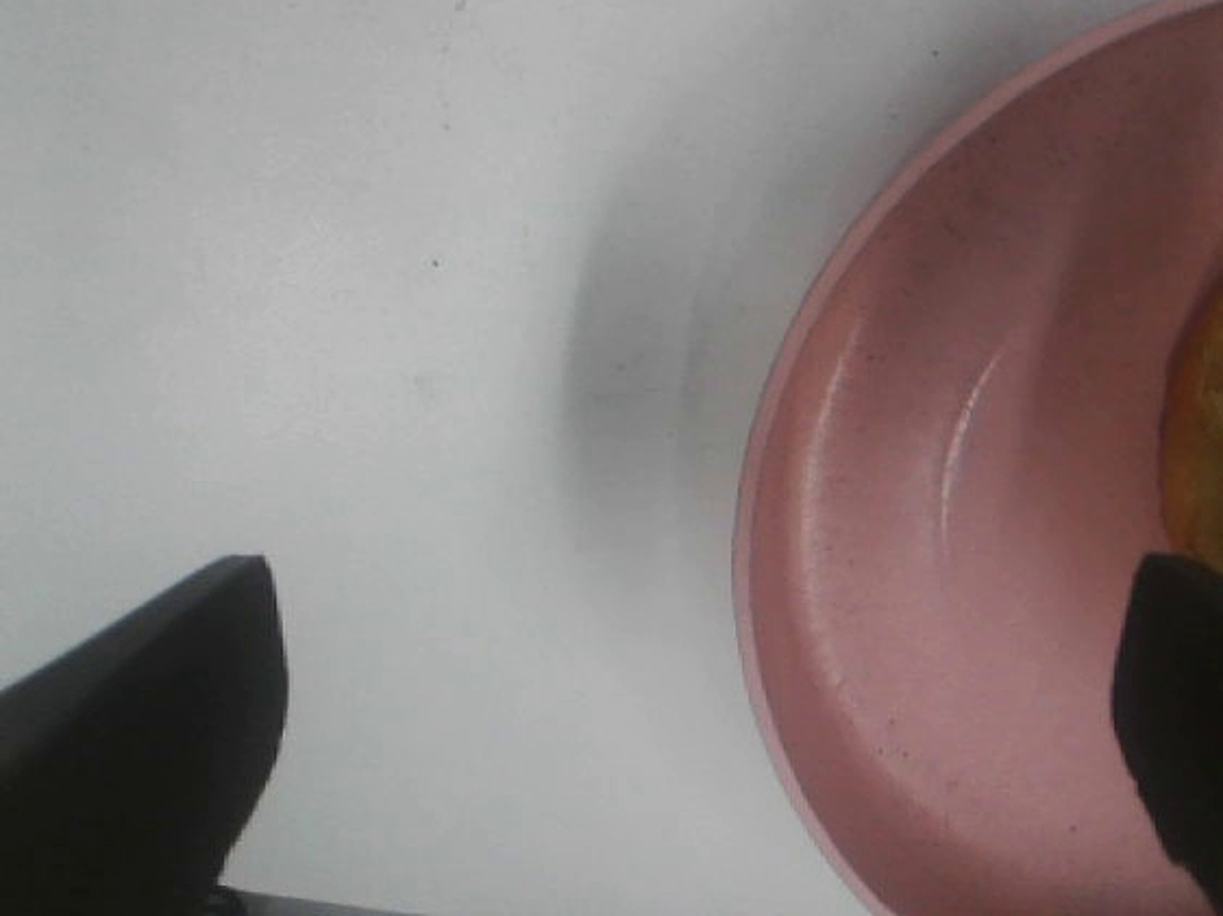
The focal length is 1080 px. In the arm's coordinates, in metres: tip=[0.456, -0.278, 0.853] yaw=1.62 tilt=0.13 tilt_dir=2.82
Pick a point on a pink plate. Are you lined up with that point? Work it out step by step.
Pink plate: at (949, 512)
Spot straight below the gripper: (663, 400)
Error right in the image ≈ 0.058 m
Error up in the image ≈ -0.023 m
Image right, in the arm's axes = (cos(yaw), sin(yaw)) = (cos(1.62), sin(1.62)) = (-0.049, 0.999)
Image up, in the arm's axes = (-sin(yaw), cos(yaw)) = (-0.999, -0.049)
Move = error right · image right + error up · image up = 0.058 · (-0.049, 0.999) + (-0.023) · (-0.999, -0.049) = (0.020, 0.059) m
Target = tip + move = (0.456, -0.278) + (0.020, 0.059) = (0.476, -0.219) m
Distance to move = √(0.020² + 0.059²) = 0.062 m
Lined up (within 0.02 m)? 0.062 ≥ 0.02, so no
